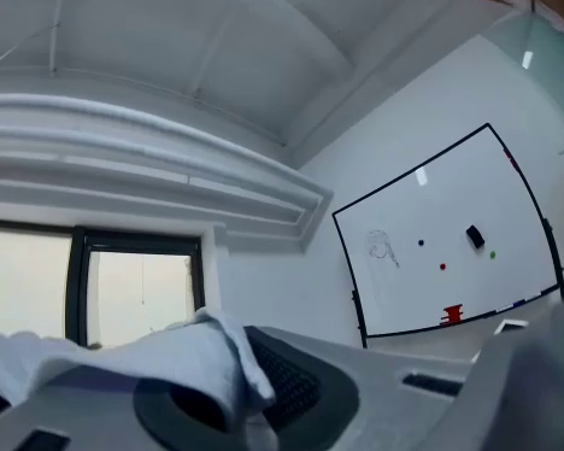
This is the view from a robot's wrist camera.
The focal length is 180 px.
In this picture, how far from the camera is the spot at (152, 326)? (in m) 0.94 meters.
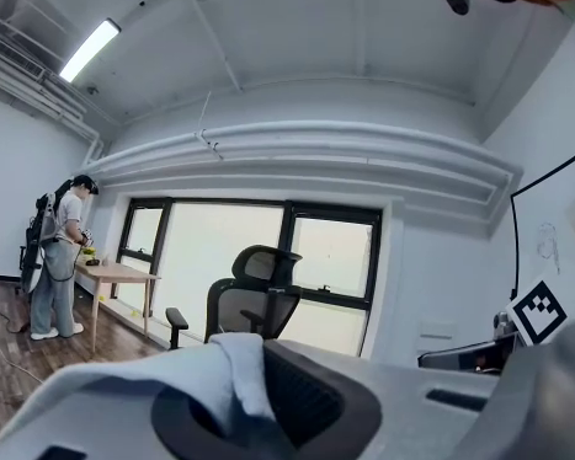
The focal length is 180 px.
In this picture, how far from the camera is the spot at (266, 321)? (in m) 0.83 meters.
